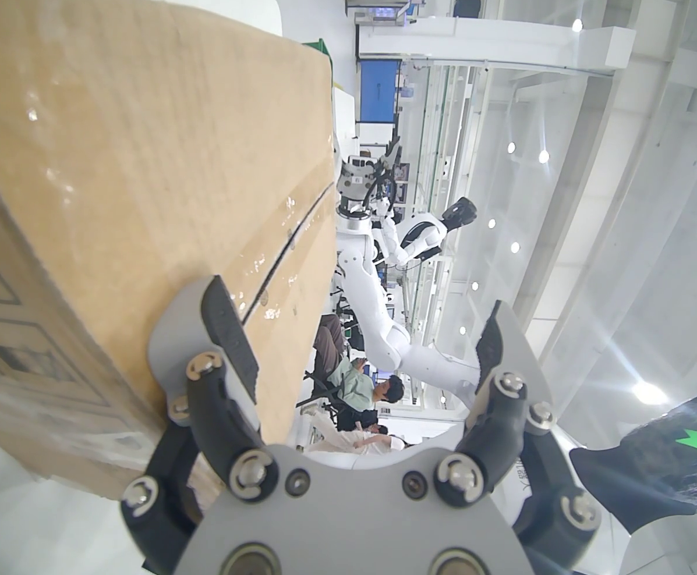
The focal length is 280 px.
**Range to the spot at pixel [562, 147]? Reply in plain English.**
4.46 metres.

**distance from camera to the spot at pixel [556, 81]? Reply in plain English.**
4.35 metres.

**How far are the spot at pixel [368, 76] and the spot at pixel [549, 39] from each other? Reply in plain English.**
Straight line: 2.86 metres.

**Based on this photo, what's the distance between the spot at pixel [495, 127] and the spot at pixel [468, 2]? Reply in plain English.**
Just about 2.21 metres.

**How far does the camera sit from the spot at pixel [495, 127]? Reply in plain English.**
Maybe 5.48 metres.

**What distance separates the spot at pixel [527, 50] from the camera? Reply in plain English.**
It's about 3.91 metres away.

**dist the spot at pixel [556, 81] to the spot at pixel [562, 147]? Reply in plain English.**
Best guess: 1.14 metres.

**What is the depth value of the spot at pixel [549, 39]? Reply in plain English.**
The camera is 3.76 metres from the spot at pixel [549, 39].

